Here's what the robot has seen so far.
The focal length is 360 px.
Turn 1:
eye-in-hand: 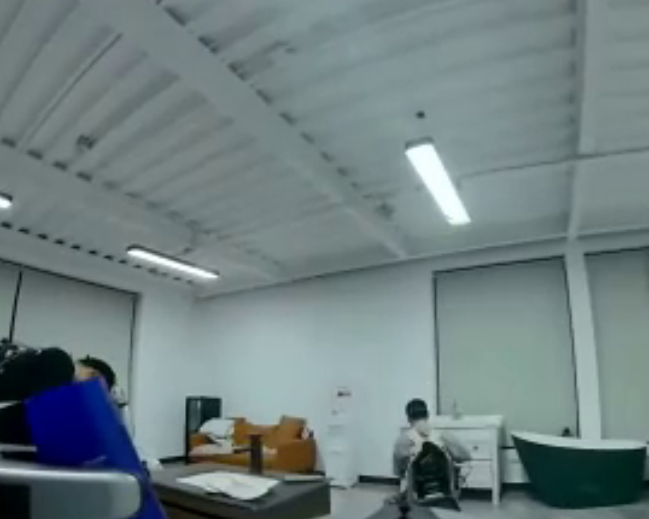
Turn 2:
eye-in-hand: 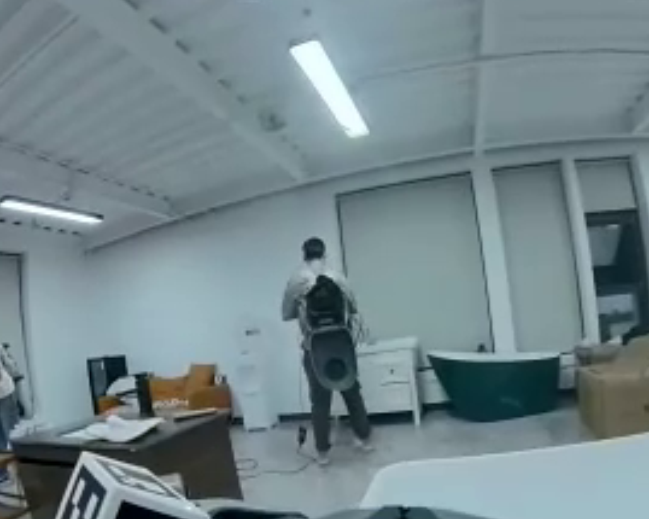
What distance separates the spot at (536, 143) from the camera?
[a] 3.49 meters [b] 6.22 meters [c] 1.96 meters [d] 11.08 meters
[a]
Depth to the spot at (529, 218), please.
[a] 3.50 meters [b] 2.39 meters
[a]
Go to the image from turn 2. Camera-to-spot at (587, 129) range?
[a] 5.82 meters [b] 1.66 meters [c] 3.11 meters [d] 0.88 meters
[c]
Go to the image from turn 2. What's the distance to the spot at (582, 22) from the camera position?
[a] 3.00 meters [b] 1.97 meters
[b]
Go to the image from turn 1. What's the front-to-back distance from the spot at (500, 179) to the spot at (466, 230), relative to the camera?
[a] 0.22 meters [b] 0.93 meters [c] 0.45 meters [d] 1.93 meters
[b]
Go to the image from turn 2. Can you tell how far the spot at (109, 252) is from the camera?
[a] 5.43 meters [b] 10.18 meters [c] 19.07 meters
[a]
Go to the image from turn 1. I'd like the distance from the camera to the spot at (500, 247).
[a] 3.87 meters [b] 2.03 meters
[a]
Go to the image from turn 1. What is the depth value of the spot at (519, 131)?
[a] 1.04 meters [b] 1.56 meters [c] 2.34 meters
[c]
